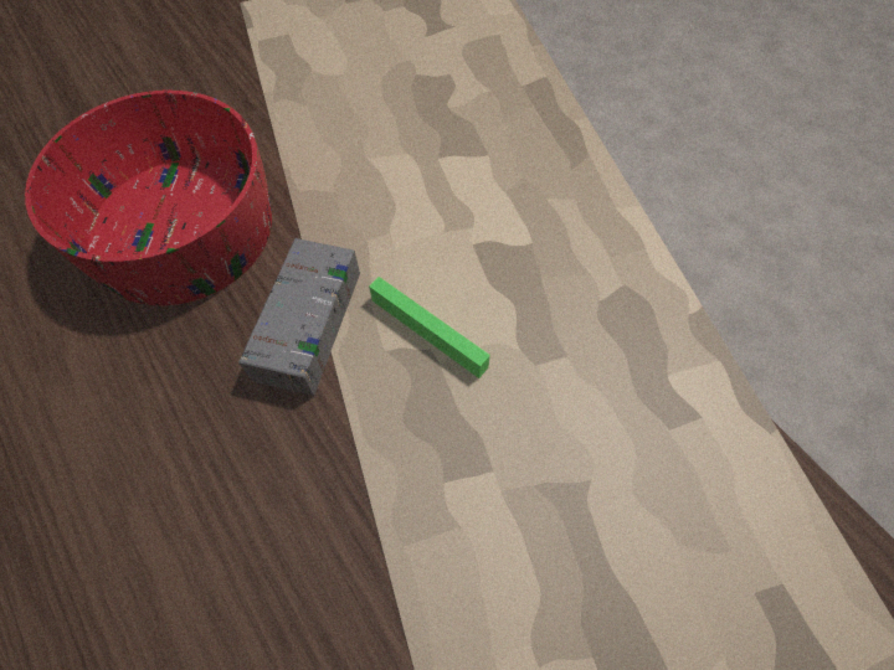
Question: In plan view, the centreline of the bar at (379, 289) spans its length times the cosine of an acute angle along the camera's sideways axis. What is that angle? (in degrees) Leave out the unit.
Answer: 39

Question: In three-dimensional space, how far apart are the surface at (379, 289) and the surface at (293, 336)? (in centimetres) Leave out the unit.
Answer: 5.9

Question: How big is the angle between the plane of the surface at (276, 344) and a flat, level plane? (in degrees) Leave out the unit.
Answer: 0

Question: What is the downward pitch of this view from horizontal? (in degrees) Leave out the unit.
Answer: 62

